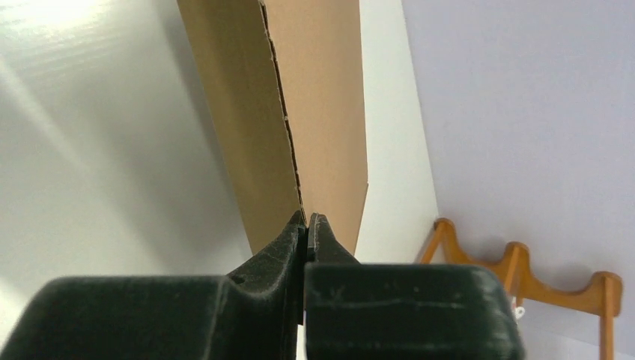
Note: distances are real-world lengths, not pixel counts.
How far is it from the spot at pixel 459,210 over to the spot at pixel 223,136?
0.618 m.
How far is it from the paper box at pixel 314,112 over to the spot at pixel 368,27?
0.352 m.
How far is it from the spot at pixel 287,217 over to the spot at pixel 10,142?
0.170 m.
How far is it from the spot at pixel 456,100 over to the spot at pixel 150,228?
0.522 m.
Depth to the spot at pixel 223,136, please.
0.164 m.
